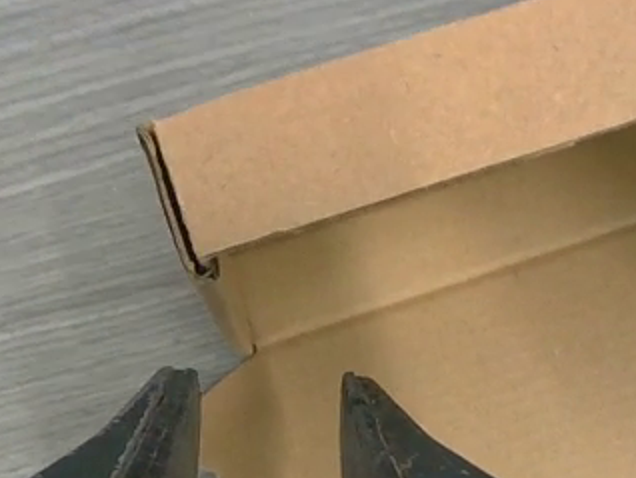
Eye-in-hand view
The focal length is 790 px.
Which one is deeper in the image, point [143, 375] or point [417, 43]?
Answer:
point [143, 375]
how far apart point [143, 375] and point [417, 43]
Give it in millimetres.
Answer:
108
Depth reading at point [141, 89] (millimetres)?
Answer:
204
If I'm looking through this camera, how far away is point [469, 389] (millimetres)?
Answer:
191
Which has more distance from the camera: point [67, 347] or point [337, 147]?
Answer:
point [67, 347]
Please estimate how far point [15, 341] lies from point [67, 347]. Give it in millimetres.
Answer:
13
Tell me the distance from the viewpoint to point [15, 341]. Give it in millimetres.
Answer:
190
